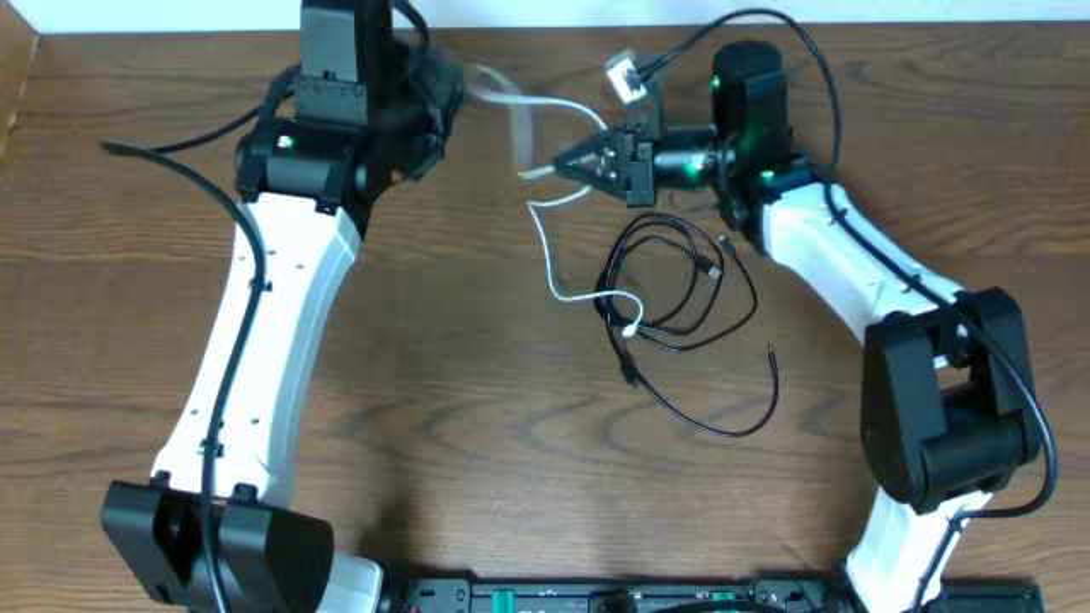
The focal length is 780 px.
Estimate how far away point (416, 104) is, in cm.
60.2
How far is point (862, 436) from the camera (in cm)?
53.6
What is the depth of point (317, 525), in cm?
46.9
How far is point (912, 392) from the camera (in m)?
0.47
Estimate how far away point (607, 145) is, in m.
0.73
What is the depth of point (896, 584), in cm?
61.5
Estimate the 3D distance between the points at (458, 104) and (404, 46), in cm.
6.2
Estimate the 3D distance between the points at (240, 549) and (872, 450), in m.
0.40
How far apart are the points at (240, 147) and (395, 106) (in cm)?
12.7
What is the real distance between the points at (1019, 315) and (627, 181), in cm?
35.9
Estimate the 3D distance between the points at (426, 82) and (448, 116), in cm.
3.8
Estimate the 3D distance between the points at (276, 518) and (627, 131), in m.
0.47
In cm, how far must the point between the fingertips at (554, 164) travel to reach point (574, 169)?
2.1
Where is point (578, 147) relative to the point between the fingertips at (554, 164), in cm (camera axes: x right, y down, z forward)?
2.3, -1.3, -1.6
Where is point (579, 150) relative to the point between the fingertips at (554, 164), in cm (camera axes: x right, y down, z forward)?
2.4, -1.0, -1.9
